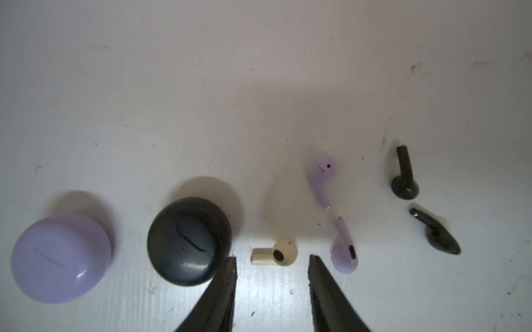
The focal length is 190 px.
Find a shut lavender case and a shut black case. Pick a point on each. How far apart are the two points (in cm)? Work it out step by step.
Shut lavender case: at (60, 258), depth ≈ 10.5 cm
Shut black case: at (189, 241), depth ≈ 10.7 cm
Offset in the image plane ≈ 7.2 cm
Depth offset = 10.7 - 10.5 = 0.2 cm
Distance = sqrt(offset in the image plane^2 + depth offset^2) = sqrt(7.2^2 + 0.2^2) = 7.2 cm
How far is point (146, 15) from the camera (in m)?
0.12
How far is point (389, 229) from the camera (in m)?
0.13
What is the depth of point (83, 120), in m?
0.12
